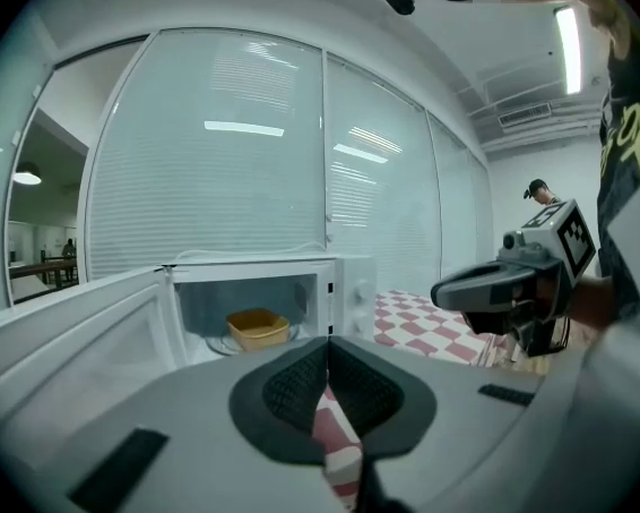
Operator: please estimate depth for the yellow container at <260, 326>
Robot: The camera depth at the yellow container at <260, 326> is 44.0 centimetres.
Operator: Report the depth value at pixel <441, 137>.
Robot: Pixel <441, 137> is at a depth of 127.6 centimetres.
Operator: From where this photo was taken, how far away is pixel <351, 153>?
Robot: Pixel <351, 153> sits 80.9 centimetres from the camera.
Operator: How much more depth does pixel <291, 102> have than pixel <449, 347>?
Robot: The range offset of pixel <291, 102> beyond pixel <449, 347> is 28.1 centimetres.
